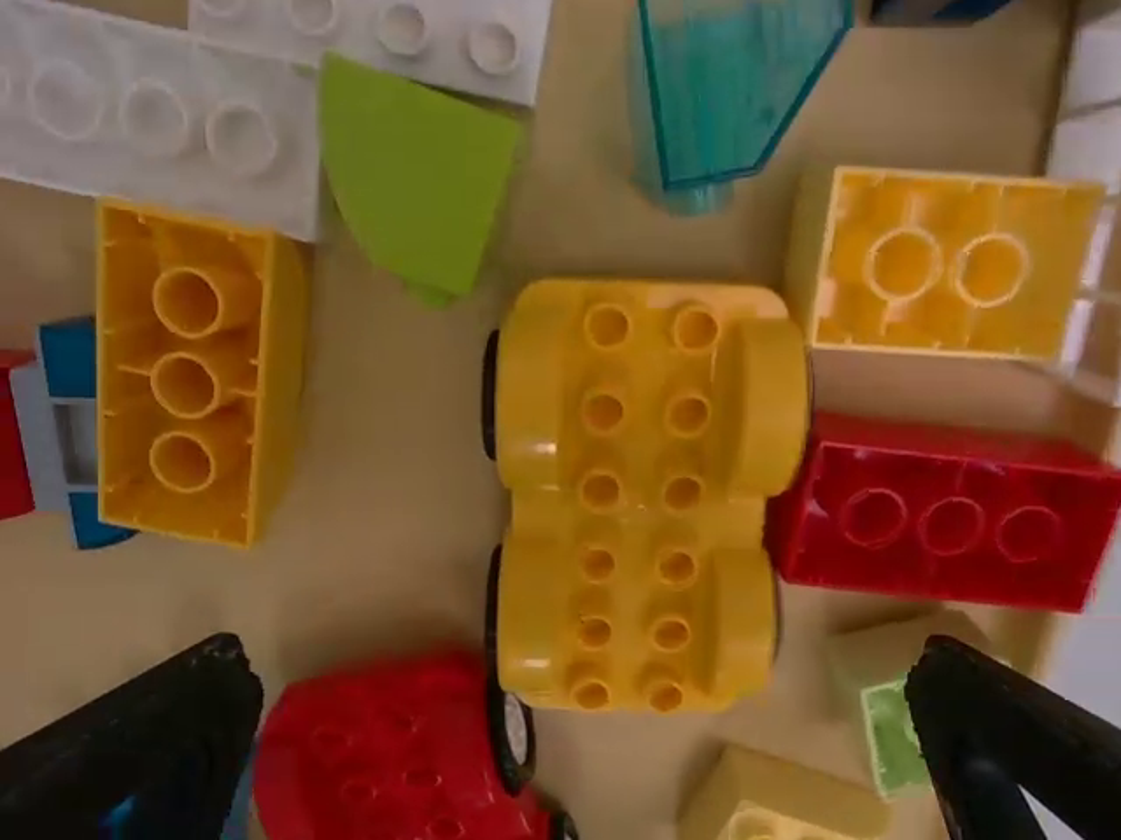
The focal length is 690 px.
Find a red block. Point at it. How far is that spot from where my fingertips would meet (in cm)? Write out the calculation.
Where the fingertips would meet: at (579, 674), depth ≈ 9.5 cm
Red block: at (946, 527), depth ≈ 14.0 cm
Forward = object depth - fingertip depth = 14.0 - 9.5 = 4.5 cm
Right of the fingertips ≈ 7.6 cm
Down from the fingertips ≈ -1.4 cm
Straight-line distance = √(forward² + right² + down²) = √(4.5² + 7.6² + (-1.4)²) = 8.9 cm
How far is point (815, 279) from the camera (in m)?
0.126
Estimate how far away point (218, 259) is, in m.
0.129
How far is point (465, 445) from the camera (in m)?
0.159
